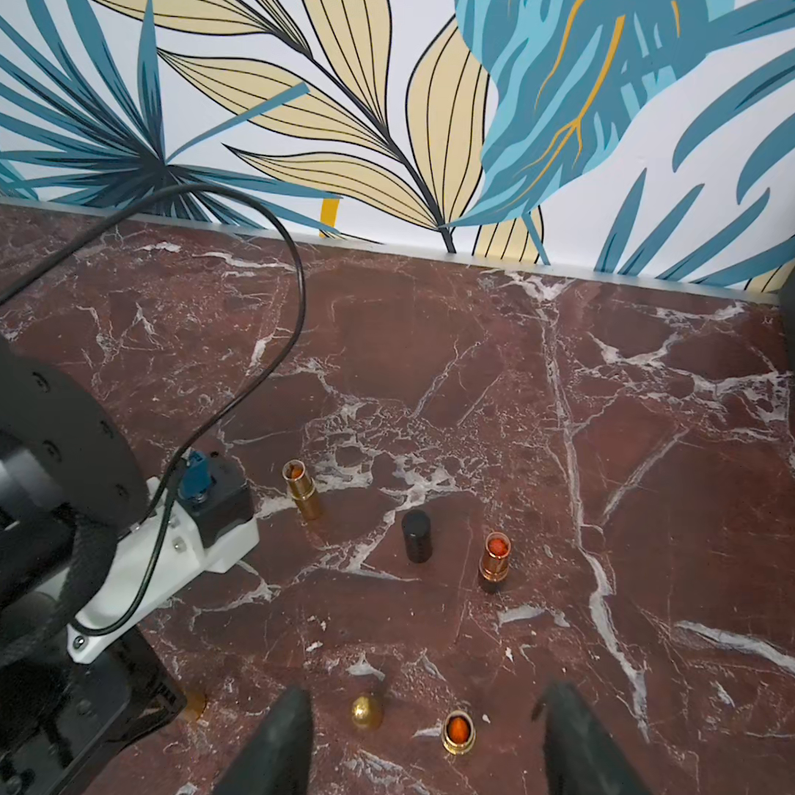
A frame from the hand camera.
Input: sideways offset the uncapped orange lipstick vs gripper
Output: right 1.8 centimetres
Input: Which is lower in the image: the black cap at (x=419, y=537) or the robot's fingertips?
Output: the robot's fingertips
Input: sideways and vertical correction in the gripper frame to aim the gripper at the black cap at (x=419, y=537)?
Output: left 0.6 centimetres / down 12.6 centimetres
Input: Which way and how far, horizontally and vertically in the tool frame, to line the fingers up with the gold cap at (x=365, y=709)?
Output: left 3.6 centimetres / down 18.1 centimetres
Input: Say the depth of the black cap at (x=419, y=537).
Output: roughly 33.9 centimetres
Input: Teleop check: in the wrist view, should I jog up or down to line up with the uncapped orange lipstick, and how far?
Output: down 17.0 centimetres
